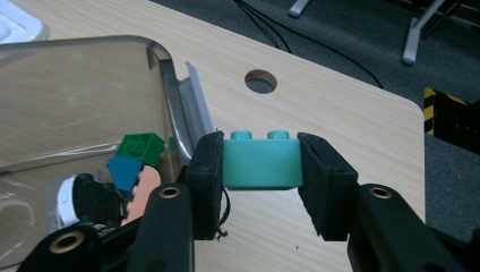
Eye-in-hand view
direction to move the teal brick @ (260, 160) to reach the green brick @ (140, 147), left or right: left
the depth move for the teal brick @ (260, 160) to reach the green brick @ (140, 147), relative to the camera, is farther
